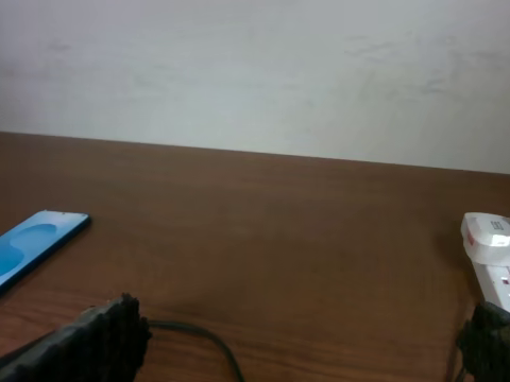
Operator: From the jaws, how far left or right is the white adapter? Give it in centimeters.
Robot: Roughly 19.1 cm to the right.
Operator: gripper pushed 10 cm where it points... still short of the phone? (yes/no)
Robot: yes
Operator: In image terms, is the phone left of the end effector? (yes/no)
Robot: yes
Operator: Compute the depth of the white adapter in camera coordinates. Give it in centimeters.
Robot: Approximately 33.3 cm.
